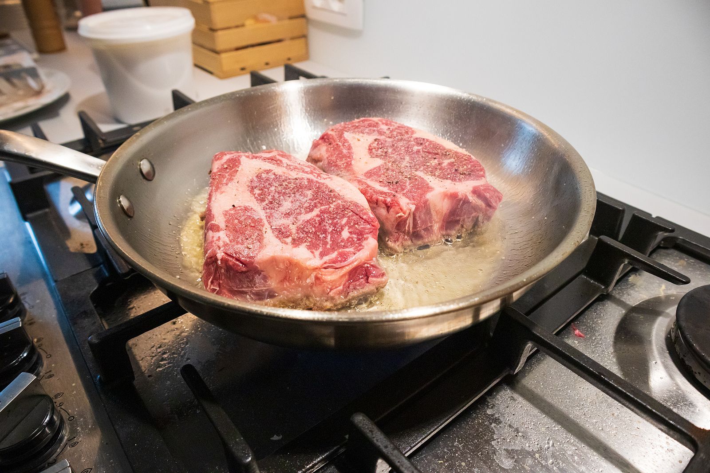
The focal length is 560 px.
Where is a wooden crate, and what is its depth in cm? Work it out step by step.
Pixel: (248, 35)
Edges: (192, 42), (306, 28)
Apparent size = sqrt((306 - 192)^2 + (42 - 28)^2) = 115 px
Physical size: about 16.0 cm
Distance = focal length * physical size / apparent size = 560 * 16.0 / 115 = 77.9 cm
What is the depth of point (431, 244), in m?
0.455
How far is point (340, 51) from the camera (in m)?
0.816
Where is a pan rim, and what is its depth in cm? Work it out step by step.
Pixel: (343, 315)
Edges: (98, 223), (591, 220)
Apparent size = sqrt((591 - 98)^2 + (223 - 220)^2) = 493 px
Physical size: about 27.8 cm
Distance = focal length * physical size / apparent size = 560 * 27.8 / 493 = 31.6 cm
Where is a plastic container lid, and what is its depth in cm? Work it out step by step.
Pixel: (136, 25)
Edges: (80, 29), (193, 19)
Apparent size = sqrt((193 - 80)^2 + (29 - 19)^2) = 113 px
Physical size: about 12.3 cm
Distance = focal length * physical size / apparent size = 560 * 12.3 / 113 = 61.0 cm
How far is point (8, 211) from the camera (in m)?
0.527
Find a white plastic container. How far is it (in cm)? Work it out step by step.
Pixel: (141, 57)
Edges: (130, 9), (157, 117)
Apparent size = sqrt((157 - 130)^2 + (117 - 9)^2) = 111 px
Physical size: about 12.5 cm
Distance = focal length * physical size / apparent size = 560 * 12.5 / 111 = 63.1 cm
